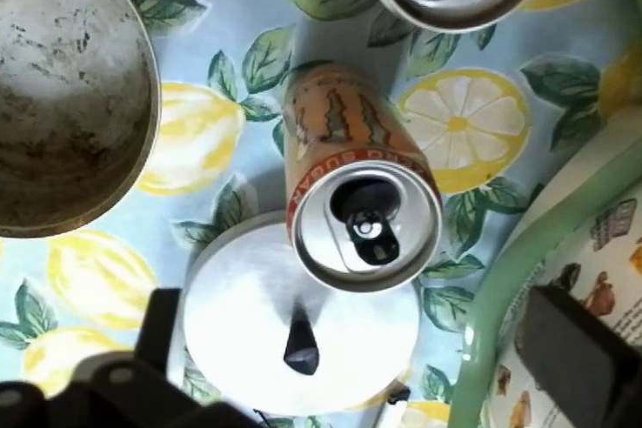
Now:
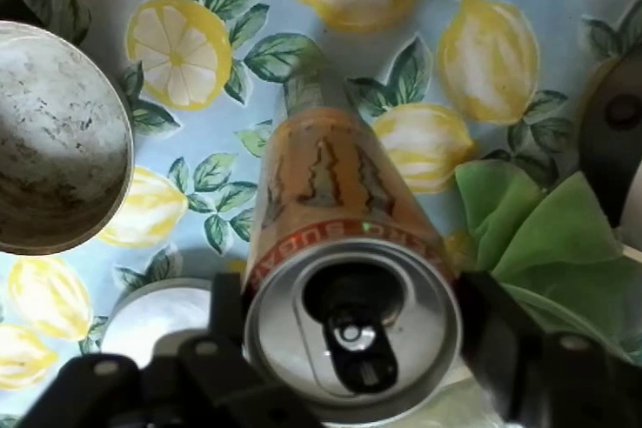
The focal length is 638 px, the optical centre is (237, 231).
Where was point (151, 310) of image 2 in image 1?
[234, 265]
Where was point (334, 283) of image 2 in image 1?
moved
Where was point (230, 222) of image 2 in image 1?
hidden
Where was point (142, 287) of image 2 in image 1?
[214, 240]
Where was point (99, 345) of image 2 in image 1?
[180, 326]
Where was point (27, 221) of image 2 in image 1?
[46, 193]
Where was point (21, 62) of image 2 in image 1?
out of view
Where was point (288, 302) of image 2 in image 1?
moved
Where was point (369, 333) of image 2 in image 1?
moved
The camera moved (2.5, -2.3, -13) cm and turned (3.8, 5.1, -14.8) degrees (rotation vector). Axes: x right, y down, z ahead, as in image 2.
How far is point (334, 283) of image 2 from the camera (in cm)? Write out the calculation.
Match in image 1: it moved, so can't triangulate
Depth ≈ 15.9 cm
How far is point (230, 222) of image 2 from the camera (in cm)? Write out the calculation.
Match in image 1: hidden, so can't triangulate
Depth ≈ 50.7 cm
